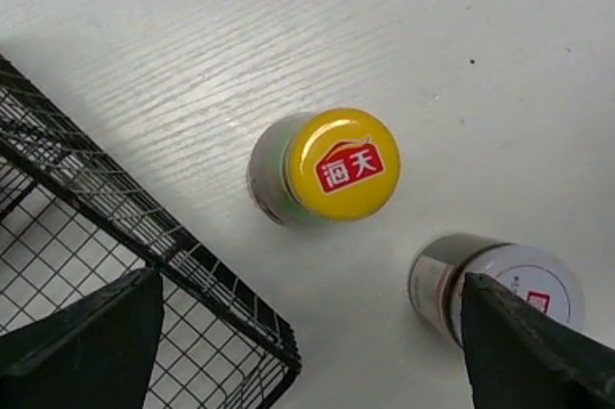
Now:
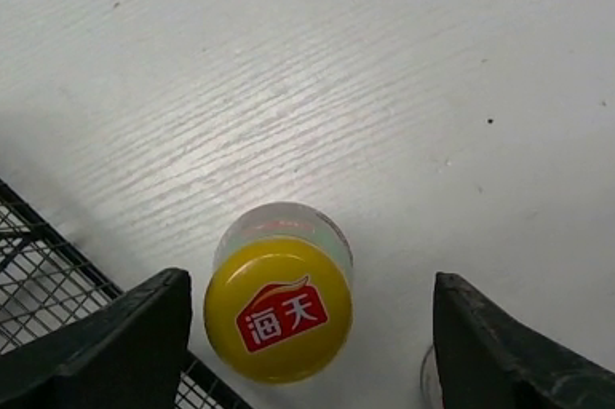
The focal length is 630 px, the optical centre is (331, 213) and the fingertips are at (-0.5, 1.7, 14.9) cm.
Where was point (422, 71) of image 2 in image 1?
[414, 14]
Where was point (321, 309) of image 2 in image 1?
[379, 161]
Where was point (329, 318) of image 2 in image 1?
[385, 169]
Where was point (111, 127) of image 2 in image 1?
[135, 54]
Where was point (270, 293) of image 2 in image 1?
[341, 148]
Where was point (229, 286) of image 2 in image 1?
[307, 146]
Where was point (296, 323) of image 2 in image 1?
[359, 172]
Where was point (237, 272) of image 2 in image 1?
[312, 136]
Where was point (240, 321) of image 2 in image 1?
[318, 169]
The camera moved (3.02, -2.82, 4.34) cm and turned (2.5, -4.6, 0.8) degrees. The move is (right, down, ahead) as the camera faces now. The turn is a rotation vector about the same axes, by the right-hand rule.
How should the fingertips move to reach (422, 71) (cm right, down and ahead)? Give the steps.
Same point in image 1: (414, 14)
Lens distortion: small
Corrected for the turn = (414, 14) rotated by (-2.5, 4.6, -0.8) degrees = (462, 40)
Parallax in x = 462 − 422 = 40 px
Pixels from centre = 462 − 331 = 131 px
Depth = (focal length × move right − pixels from centre × move ahead) / parallax = (630 × 3.02 − 131 × 4.34) / 40 = (1902.6 − 568.54) / 40 = 1334.06 / 40 = 33.4 cm
Right of the camera = (x − centre x) × depth / focal length = (422 − 331) × 33.4 / 630 = 4.8 cm
Down from the camera = (y − centre y) × depth / focal length = (71 − 213) × 33.4 / 630 = -7.5 cm
From the fingertips = (right, down, depth) − fingertips = (4.8, -7.5, 33.4) − (-0.5, 1.7, 14.9) = (5.3, -9.2, 18.5) cm
Is that point where the fingertips would close? no
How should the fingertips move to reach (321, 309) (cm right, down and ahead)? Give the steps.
Same point in image 1: (379, 161)
Lens distortion: small
Corrected for the turn = (379, 161) rotated by (-2.5, 4.6, -0.8) degrees = (430, 187)
Parallax in y = 187 − 309 = -122 px
Pixels from centre = 187 − 213 = -26 px
Depth = (focal length × move down − pixels from centre × move ahead) / parallax = (630 × (-2.82) − (-26) × 4.34) / (-122) = (-1776.6 − (-112.84)) / (-122) = -1663.76 / (-122) = 13.6 cm
Right of the camera = (x − centre x) × depth / focal length = (321 − 331) × 13.6 / 630 = -0.2 cm
Down from the camera = (y − centre y) × depth / focal length = (309 − 213) × 13.6 / 630 = 2.1 cm
From the fingertips = (right, down, depth) − fingertips = (-0.2, 2.1, 13.6) − (-0.5, 1.7, 14.9) = (0.3, 0.4, -1.3) cm
Is that point where the fingertips would close? yes
